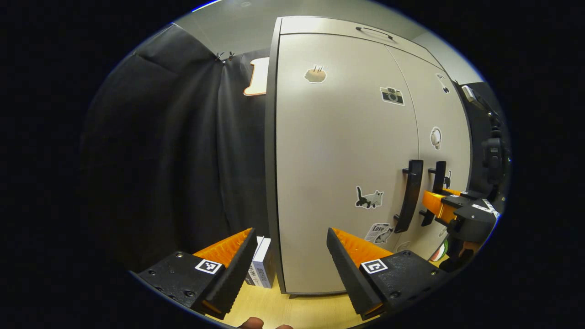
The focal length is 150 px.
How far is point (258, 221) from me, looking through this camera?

That's 28.9 inches.

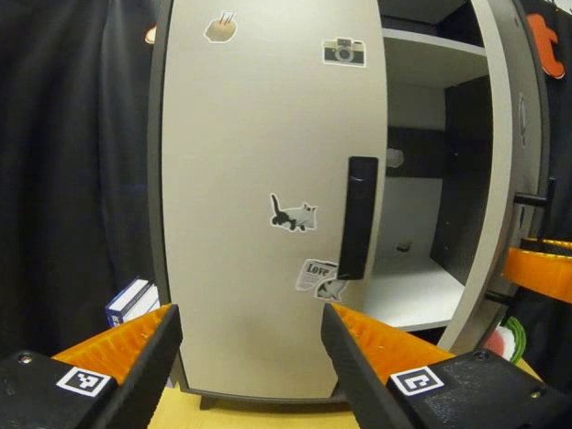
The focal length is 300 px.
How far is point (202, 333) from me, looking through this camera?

That's 15.2 inches.

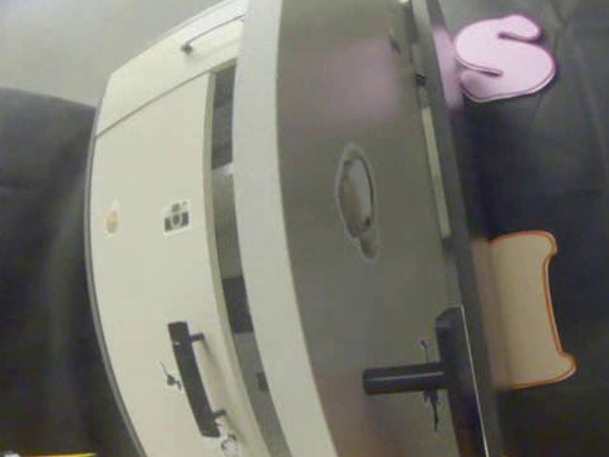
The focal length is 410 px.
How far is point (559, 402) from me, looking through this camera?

That's 18.3 inches.

